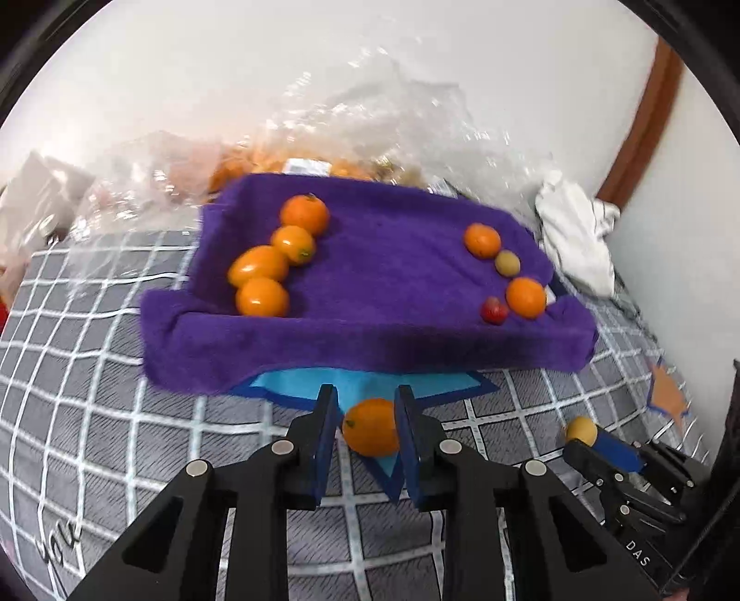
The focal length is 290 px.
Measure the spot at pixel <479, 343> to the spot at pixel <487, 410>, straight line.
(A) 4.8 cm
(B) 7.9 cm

(A)

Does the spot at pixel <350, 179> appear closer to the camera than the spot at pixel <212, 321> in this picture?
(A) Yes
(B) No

(B)

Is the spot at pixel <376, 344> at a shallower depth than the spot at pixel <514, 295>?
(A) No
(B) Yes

(B)

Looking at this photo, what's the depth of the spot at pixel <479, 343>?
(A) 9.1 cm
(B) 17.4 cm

(B)

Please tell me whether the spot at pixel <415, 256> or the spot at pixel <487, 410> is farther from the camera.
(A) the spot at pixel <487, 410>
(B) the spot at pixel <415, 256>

(B)

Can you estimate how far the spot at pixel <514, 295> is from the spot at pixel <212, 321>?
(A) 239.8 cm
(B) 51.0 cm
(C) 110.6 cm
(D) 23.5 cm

(D)

